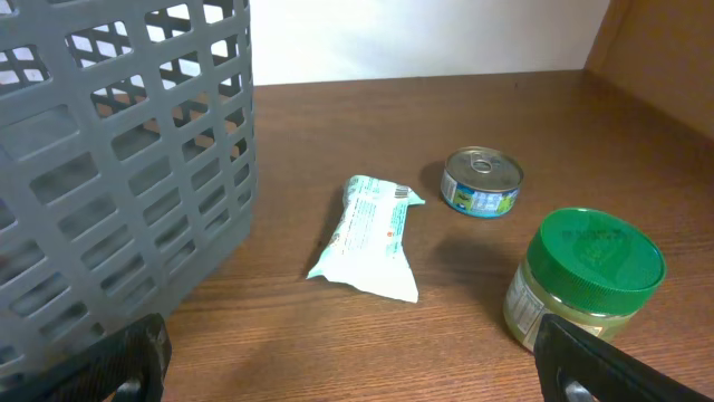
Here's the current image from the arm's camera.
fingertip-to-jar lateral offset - 122 millimeters to the right.
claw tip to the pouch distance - 189 millimeters.
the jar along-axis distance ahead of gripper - 88 millimeters.
